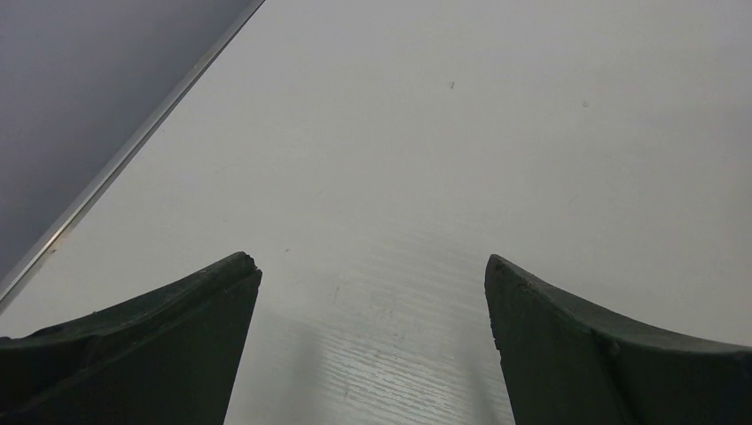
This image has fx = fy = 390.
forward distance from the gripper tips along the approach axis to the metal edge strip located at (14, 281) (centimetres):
3.0
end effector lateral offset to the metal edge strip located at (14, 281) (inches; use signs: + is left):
+8.5
